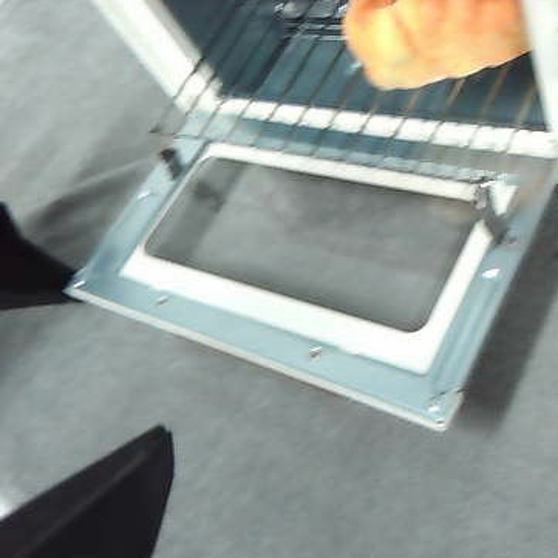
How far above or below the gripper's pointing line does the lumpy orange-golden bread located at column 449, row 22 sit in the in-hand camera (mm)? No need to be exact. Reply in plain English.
You need 65 mm up.
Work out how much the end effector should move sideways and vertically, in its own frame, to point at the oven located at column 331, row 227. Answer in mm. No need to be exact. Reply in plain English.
The gripper should go 35 mm to the left and 66 mm down.
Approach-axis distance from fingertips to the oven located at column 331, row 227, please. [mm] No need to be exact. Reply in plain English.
Still 346 mm.
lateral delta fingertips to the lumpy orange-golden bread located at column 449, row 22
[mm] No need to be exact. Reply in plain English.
I'd say 33 mm to the right.
